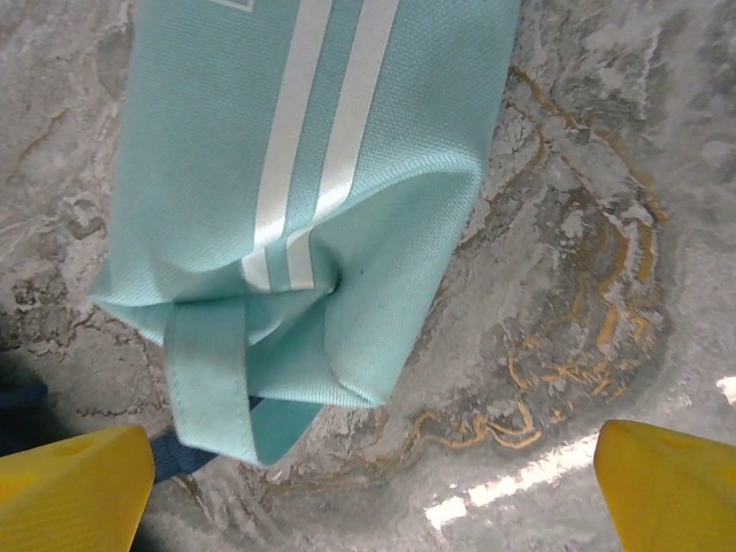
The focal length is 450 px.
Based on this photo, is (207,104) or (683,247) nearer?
(207,104)

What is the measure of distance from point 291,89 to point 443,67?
0.113 ft

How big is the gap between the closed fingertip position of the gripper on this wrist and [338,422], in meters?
0.108

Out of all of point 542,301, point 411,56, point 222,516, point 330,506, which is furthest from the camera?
point 222,516

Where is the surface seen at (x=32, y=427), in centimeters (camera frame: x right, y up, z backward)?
(-21.7, -9.7, -28.7)

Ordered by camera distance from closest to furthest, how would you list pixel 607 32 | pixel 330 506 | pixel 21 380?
1. pixel 607 32
2. pixel 330 506
3. pixel 21 380

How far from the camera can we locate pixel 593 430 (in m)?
0.156

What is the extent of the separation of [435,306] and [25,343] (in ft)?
0.839

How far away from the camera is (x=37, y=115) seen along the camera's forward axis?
212 mm

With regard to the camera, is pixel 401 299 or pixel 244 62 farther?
pixel 401 299

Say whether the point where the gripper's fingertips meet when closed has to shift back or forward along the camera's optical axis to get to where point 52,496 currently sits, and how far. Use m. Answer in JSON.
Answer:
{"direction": "back", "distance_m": 0.026}

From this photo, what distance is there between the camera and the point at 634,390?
0.147 m

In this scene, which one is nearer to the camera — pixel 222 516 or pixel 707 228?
pixel 707 228

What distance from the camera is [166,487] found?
0.257m

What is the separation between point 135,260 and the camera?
4.76 inches

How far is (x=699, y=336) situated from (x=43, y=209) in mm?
290

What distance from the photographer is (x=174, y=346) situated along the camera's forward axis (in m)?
0.124

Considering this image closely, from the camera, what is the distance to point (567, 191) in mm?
138

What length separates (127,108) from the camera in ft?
0.371

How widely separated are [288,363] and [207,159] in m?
0.068

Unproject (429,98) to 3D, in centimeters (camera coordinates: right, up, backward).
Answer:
(1.4, 4.0, -10.1)

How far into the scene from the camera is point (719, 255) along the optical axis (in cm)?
12.8

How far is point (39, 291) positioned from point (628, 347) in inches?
11.40

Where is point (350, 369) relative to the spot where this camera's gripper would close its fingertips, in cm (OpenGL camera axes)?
(-0.7, 0.7, -4.2)

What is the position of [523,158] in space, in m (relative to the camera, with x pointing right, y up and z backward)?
(0.048, 0.037, -0.140)

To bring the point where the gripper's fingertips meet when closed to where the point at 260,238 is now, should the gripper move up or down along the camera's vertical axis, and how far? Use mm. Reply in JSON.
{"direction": "up", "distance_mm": 45}

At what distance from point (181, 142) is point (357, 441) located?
14.1 centimetres
